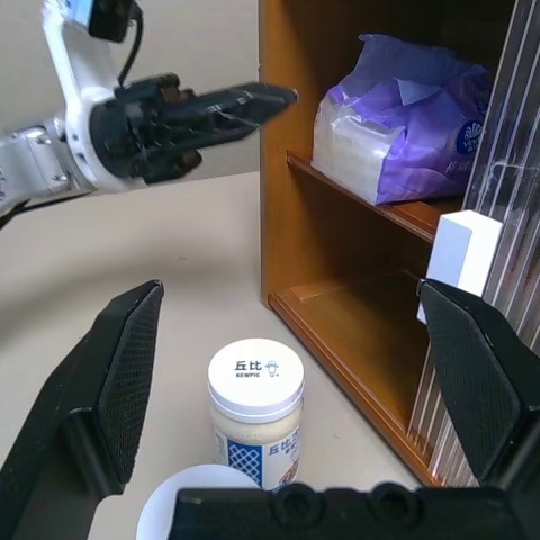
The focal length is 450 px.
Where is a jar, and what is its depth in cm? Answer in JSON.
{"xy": [254, 374], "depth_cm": 22.9}
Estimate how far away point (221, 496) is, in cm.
6.1
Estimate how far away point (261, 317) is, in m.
0.40
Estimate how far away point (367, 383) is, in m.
0.30
